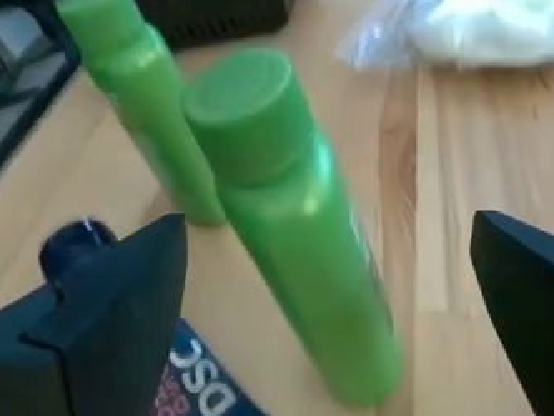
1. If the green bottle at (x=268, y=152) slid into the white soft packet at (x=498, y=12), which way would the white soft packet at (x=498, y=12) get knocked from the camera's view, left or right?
Right.
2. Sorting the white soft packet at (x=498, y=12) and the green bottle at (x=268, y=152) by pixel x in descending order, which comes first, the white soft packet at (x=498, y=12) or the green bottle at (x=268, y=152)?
The white soft packet.
